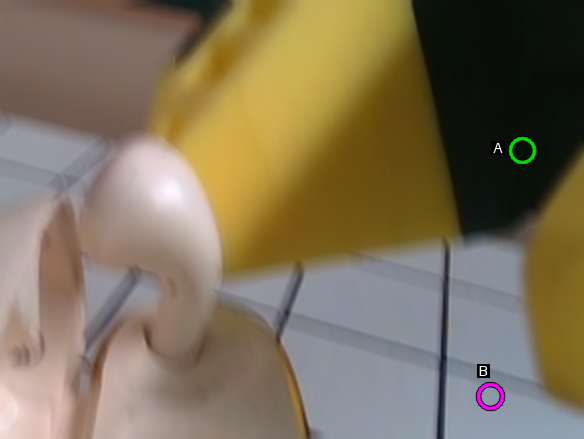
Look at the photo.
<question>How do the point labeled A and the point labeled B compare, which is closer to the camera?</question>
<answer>point labeled A</answer>
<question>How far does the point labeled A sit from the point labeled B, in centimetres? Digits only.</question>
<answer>33.9</answer>
